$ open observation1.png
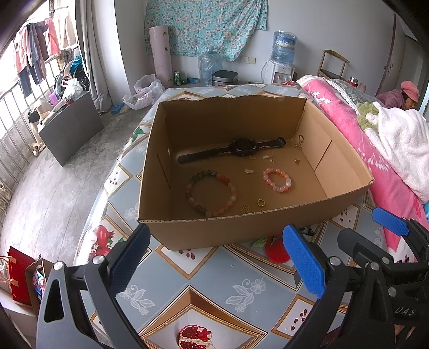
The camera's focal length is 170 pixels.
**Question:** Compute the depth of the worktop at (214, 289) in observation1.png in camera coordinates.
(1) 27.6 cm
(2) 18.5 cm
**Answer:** (2)

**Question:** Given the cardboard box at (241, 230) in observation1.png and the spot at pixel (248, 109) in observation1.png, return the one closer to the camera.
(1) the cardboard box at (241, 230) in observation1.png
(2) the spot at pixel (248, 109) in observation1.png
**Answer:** (1)

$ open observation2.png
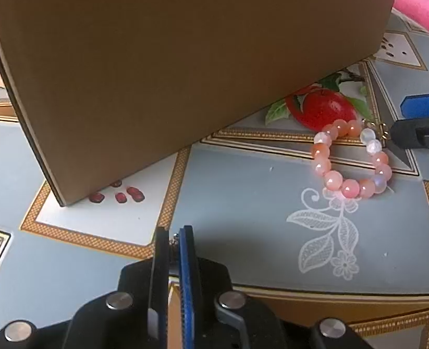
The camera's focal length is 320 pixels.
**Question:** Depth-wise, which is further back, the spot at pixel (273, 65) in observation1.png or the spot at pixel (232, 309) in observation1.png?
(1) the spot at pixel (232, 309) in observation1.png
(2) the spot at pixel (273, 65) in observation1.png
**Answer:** (2)

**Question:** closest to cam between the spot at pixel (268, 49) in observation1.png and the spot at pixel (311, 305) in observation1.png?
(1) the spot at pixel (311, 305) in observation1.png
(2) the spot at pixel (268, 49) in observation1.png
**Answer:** (1)

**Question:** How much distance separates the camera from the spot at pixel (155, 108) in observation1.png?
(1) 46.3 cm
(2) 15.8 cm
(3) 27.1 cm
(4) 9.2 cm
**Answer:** (1)

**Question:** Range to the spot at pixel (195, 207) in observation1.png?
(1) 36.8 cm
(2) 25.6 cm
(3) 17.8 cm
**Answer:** (2)

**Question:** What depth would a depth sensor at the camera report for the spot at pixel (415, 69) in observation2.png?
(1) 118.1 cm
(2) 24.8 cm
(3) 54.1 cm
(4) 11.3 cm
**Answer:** (2)

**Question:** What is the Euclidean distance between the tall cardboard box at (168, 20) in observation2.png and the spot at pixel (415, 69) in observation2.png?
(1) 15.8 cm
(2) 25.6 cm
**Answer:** (2)

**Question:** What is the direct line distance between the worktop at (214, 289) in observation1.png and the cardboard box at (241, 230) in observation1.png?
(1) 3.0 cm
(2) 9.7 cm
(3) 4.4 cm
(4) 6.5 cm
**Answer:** (2)

